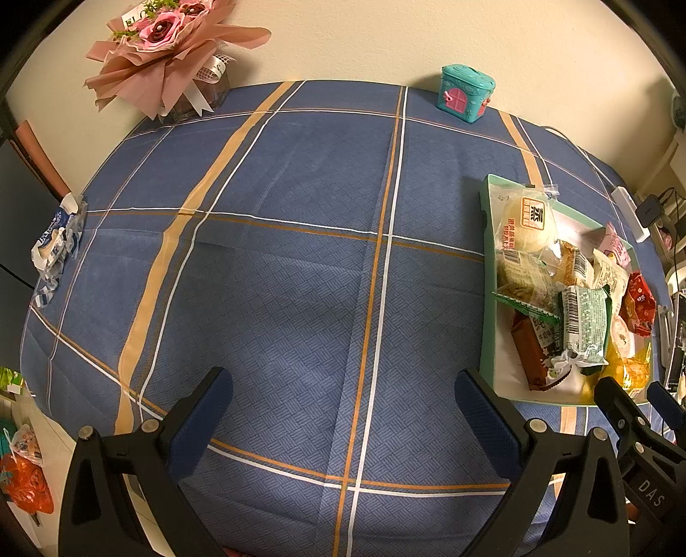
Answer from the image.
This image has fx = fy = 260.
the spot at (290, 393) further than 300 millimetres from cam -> no
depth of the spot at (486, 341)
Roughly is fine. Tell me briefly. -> Roughly 185 millimetres.
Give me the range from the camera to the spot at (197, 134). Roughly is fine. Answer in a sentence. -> I'd say 337 millimetres.
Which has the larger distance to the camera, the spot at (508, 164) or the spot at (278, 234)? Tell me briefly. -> The spot at (508, 164).
